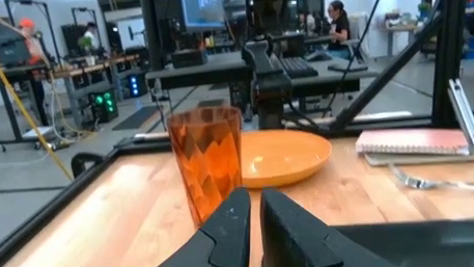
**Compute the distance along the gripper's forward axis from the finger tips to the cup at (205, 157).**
Something like 0.249 m.

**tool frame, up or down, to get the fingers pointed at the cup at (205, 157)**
It's down in the gripper's frame.

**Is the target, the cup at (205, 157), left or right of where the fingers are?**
Left!

